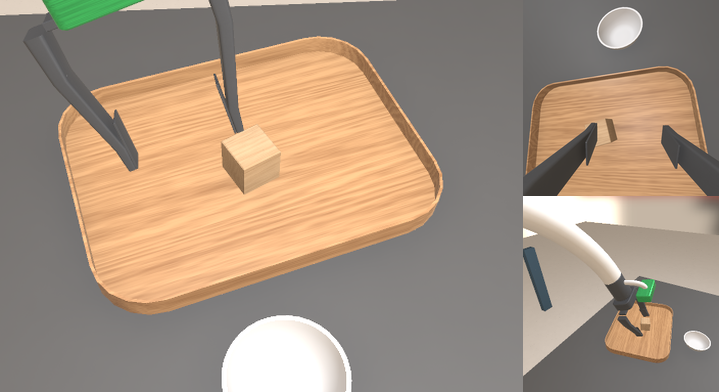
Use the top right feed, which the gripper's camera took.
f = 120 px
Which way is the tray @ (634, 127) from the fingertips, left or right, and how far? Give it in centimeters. 1.1 centimeters right.
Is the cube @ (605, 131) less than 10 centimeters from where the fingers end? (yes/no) Yes.
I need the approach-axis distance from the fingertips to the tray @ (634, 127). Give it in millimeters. 53 millimeters.
